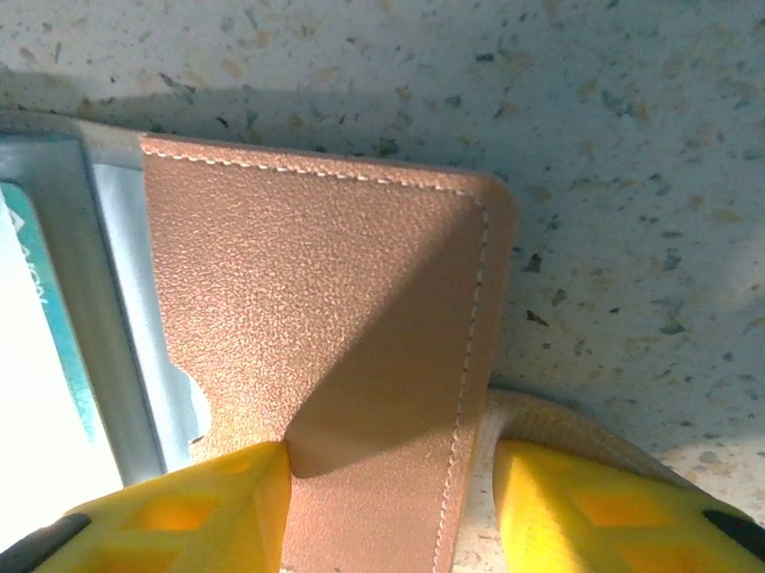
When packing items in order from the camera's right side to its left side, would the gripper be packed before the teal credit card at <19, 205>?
Yes.
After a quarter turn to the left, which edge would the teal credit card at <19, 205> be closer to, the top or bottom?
Bottom.
